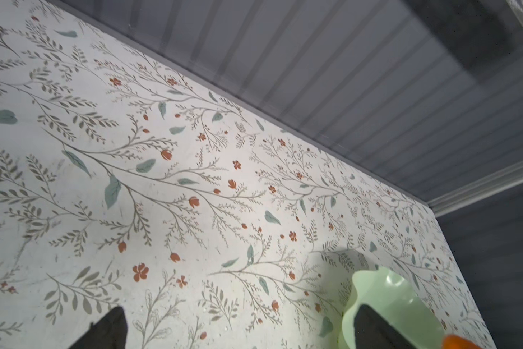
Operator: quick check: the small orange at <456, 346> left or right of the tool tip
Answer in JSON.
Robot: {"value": "right"}
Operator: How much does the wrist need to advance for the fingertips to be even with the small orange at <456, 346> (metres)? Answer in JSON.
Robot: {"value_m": 0.112}
